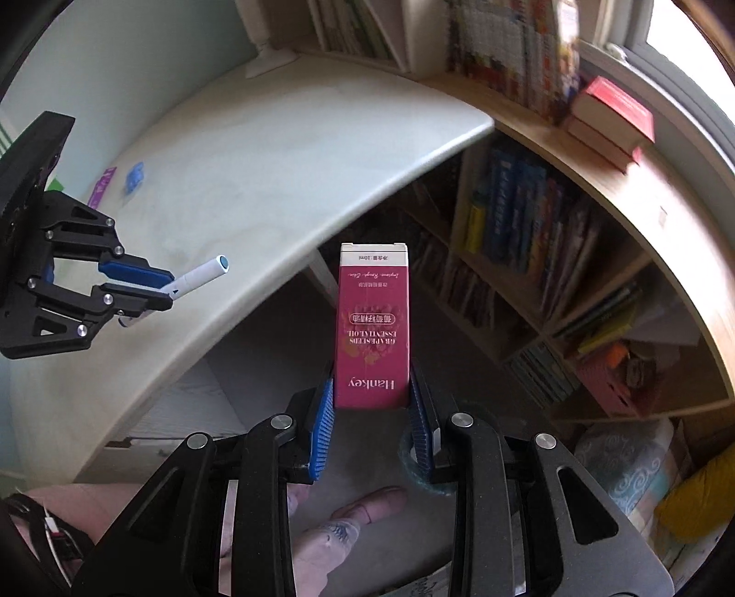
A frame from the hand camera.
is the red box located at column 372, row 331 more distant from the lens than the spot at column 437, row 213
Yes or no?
no
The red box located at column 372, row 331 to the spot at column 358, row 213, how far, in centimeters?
15.4
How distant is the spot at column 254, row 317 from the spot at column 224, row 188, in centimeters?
84.0
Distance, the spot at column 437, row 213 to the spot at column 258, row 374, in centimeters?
80.5
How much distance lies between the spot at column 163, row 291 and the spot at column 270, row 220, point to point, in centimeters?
11.6
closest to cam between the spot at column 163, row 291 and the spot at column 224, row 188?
spot at column 163, row 291
